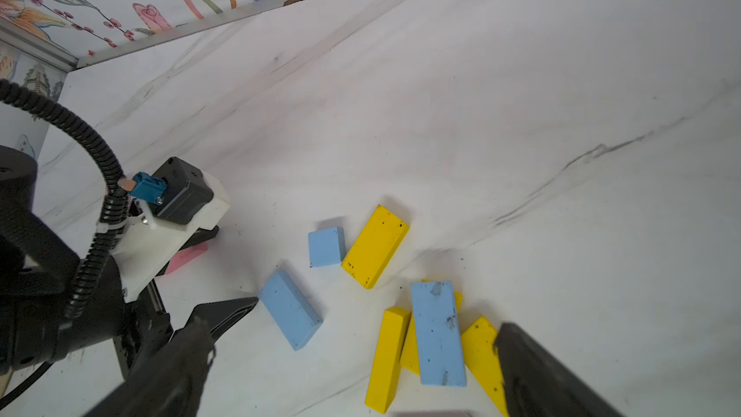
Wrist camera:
Relative to the end effector, the yellow oblong block seen at (478, 337) falls on the right.
From the fingertips, the distance to the blue square block seen at (326, 242) comes to 0.172 m.
Projected onto the approach axis, the distance from the fingertips to the yellow oblong block seen at (478, 337) comes to 0.074 m.
